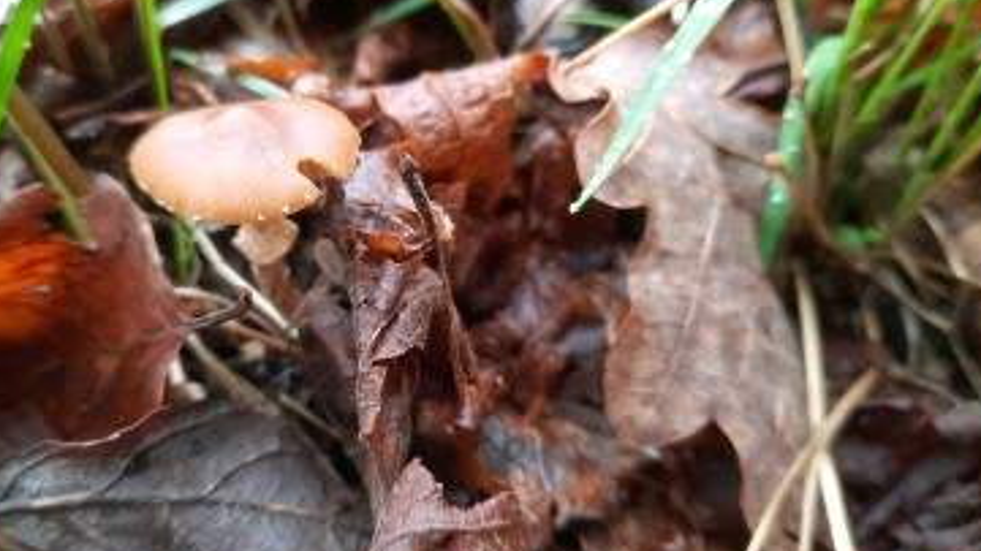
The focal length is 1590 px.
The estimate for the length of the mushroom cap seen at <245, 158> is 0.03 m.
The distance of the green grass blade seen at <664, 80> from the fallen leaf seen at <699, 259> is about 0.04 m.
